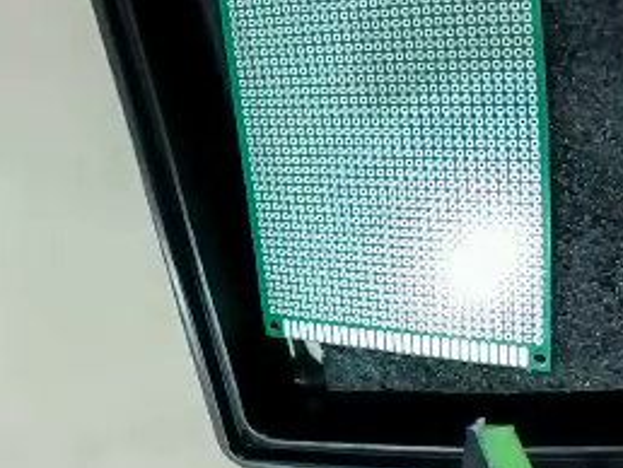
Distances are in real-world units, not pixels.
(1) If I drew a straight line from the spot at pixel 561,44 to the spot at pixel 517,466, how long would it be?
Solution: Approx. 9.9 cm
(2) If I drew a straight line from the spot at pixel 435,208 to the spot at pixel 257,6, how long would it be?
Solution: Approx. 6.6 cm
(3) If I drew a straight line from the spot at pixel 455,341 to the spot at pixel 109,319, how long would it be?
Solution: Approx. 12.2 cm
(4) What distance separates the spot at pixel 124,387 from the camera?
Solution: Approx. 29.0 cm
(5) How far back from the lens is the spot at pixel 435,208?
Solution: Approx. 20.7 cm
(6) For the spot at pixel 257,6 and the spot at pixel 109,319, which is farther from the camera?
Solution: The spot at pixel 109,319
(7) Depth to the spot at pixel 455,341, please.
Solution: Approx. 21.7 cm
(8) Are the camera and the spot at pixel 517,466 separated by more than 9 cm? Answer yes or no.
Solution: Yes
